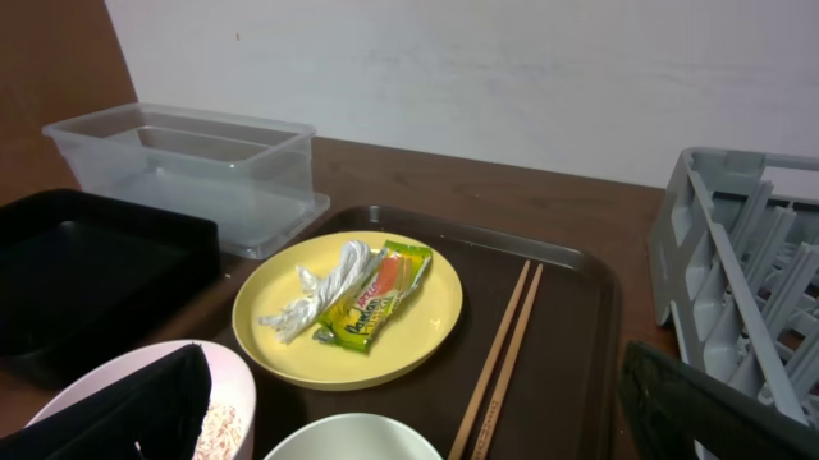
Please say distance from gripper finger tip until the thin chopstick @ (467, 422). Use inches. 7.4
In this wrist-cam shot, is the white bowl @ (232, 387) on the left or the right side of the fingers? left
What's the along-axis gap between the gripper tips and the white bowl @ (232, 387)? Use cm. 11.8
